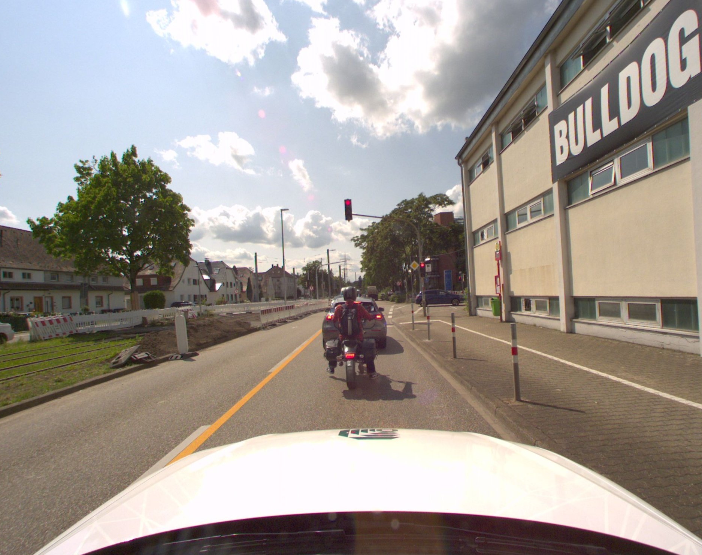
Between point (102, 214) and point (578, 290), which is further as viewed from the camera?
point (102, 214)

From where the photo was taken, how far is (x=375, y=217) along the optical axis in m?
20.4

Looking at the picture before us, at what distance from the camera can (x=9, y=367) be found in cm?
1031

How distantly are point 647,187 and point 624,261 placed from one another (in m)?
1.59

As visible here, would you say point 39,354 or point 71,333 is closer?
point 39,354

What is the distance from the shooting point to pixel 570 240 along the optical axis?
32.4 feet

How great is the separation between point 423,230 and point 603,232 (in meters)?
49.8

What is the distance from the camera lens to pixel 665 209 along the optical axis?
22.2ft

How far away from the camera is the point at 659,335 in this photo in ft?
22.8

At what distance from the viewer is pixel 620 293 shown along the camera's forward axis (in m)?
8.02

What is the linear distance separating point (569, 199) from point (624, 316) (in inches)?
142

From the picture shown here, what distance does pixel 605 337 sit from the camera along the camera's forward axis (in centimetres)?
850

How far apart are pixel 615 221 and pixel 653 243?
1157 millimetres

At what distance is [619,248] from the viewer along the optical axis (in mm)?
7997

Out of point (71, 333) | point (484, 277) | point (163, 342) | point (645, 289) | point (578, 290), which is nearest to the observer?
point (645, 289)

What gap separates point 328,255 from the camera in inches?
2274

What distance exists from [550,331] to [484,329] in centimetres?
219

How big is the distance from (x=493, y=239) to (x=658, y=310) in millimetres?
8919

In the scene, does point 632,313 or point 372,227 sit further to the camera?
point 372,227

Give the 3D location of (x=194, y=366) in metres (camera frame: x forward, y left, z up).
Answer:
(8.81, 3.74, -2.12)

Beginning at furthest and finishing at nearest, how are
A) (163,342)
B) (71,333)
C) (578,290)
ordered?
1. (71,333)
2. (163,342)
3. (578,290)

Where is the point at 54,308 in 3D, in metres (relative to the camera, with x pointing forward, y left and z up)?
(40.38, 31.92, -3.33)

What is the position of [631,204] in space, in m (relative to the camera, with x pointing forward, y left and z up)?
(7.64, -6.02, 1.54)
